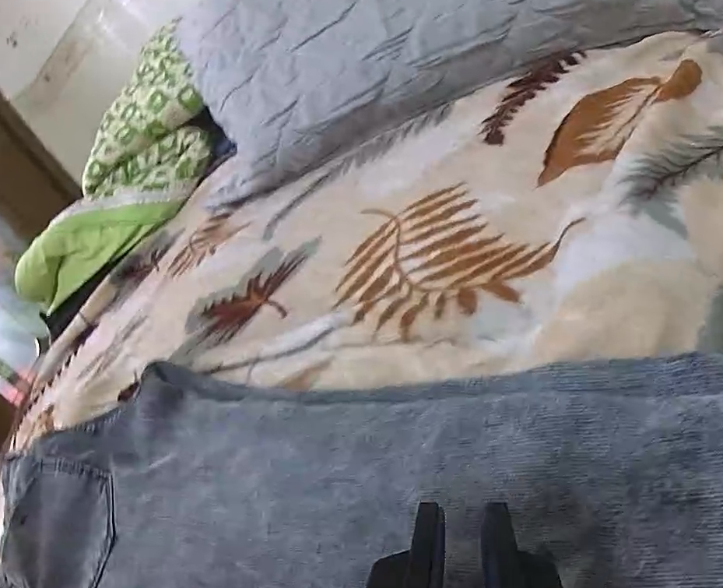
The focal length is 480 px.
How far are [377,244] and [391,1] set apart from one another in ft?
0.992

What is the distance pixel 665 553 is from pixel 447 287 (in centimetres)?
18.0

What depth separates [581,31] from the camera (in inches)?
15.08

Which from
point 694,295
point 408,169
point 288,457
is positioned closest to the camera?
point 694,295

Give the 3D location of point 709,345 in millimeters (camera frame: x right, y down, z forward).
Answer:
(119, 13, 133)

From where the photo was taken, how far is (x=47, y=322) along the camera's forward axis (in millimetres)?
748

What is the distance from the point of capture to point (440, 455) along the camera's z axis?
0.513 feet

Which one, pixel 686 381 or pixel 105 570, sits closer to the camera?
pixel 686 381

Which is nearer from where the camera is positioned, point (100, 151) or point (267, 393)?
point (267, 393)

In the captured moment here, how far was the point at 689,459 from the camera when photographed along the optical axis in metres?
0.105

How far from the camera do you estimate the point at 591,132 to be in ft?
0.964

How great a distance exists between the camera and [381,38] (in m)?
0.447

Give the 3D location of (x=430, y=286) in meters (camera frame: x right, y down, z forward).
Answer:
(0.038, -0.004, 0.265)

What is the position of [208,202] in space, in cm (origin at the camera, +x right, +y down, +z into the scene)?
(-21.1, -13.1, 62.7)

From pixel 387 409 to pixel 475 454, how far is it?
0.160ft

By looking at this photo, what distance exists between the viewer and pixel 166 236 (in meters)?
0.705

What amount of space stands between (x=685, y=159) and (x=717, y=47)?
198mm

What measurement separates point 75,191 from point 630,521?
4.901 feet

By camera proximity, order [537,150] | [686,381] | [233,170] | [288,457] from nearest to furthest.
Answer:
[686,381] < [288,457] < [537,150] < [233,170]

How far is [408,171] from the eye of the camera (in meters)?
0.393

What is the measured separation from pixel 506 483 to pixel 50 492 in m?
0.332

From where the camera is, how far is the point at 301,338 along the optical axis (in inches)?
11.54

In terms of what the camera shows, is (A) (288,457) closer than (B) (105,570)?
Yes
